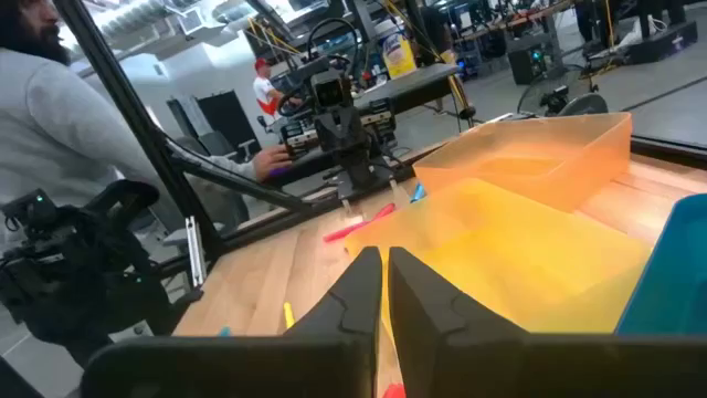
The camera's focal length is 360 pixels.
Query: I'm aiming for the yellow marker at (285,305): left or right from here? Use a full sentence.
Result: With respect to the fingers, the yellow marker at (285,305) is located on the left.
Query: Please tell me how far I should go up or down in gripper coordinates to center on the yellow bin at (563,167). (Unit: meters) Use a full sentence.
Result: The gripper's vertical error to the yellow bin at (563,167), expressed in its own frame, is 0.050 meters down.
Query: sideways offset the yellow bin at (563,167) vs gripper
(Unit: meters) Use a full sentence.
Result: The side offset from the fingertips to the yellow bin at (563,167) works out to 0.229 meters right.
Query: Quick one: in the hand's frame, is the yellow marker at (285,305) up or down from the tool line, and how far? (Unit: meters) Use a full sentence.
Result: The TCP, moving up or down in the end effector's frame to center on the yellow marker at (285,305), needs to go 0.247 meters down.
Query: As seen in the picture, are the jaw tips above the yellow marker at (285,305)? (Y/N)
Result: Y.
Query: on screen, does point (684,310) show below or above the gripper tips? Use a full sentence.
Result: Point (684,310) appears below the gripper tips in the picture.
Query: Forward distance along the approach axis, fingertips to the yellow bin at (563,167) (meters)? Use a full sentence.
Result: Depth-wise, along the approach, the yellow bin at (563,167) lies in front of the fingers by 0.293 meters.
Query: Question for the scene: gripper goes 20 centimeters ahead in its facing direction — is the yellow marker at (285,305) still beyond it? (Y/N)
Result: Y.
